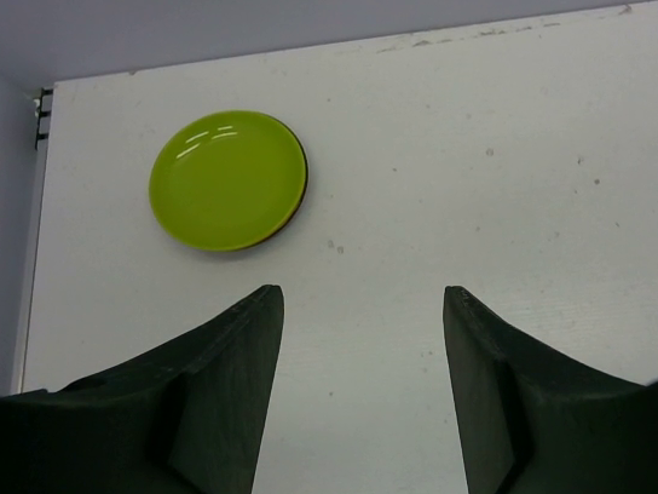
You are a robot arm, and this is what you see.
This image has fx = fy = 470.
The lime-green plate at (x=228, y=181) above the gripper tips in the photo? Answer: yes
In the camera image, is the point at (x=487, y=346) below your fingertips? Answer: yes
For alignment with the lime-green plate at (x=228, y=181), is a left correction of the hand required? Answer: yes
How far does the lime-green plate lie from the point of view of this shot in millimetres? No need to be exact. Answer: 466 millimetres
